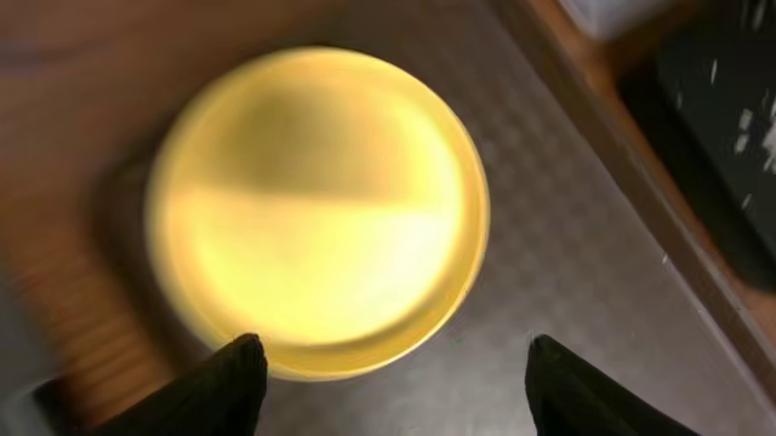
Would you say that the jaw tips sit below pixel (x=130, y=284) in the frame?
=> yes
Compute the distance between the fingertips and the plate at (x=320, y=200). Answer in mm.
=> 155
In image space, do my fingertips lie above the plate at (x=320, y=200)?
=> no
